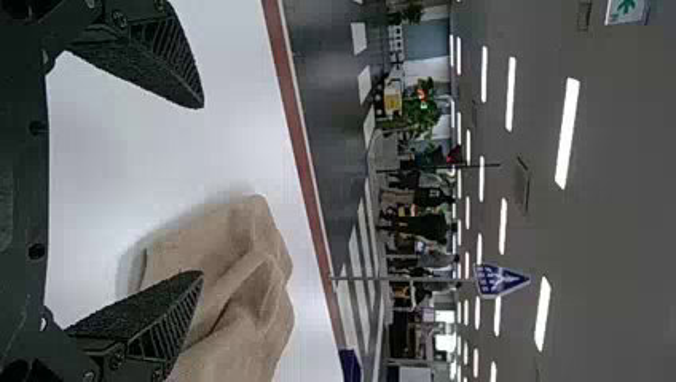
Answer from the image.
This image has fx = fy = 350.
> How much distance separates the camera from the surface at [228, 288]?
34.1 cm or so.
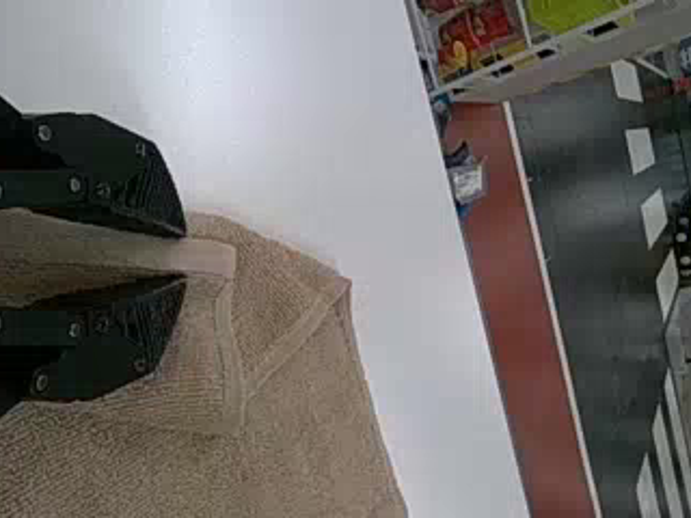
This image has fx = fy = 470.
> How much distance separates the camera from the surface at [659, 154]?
713.9 cm or so.
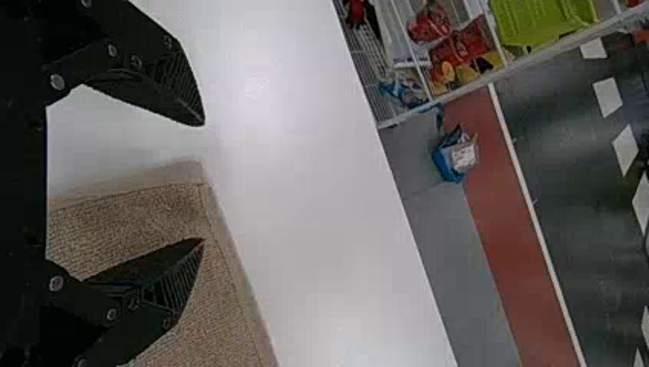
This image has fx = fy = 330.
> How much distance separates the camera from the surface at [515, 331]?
201.6 cm or so.
